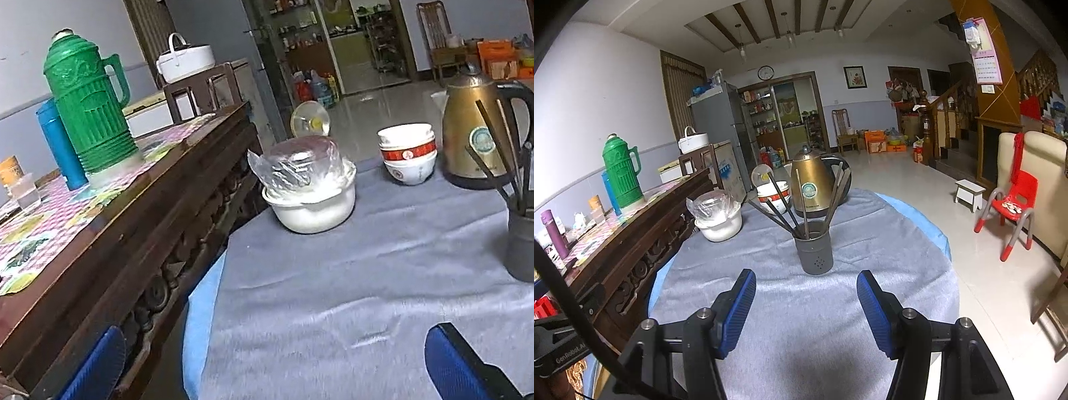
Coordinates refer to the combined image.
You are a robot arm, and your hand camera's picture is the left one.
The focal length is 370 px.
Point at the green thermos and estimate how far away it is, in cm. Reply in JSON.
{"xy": [87, 109], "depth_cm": 63.2}
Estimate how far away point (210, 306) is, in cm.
58.1
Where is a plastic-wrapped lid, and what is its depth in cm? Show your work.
Pixel: (309, 193)
Opposite edges: (261, 181), (342, 158)
Apparent size = √((342 - 261)² + (181 - 158)²) = 84 px
Real size ≈ 15.1 cm
Depth = focal length · real size / apparent size = 370 · 15.1 / 84 = 66.5 cm
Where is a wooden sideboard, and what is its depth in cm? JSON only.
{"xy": [81, 241], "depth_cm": 45.2}
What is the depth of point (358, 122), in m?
3.435
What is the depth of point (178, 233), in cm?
64.5
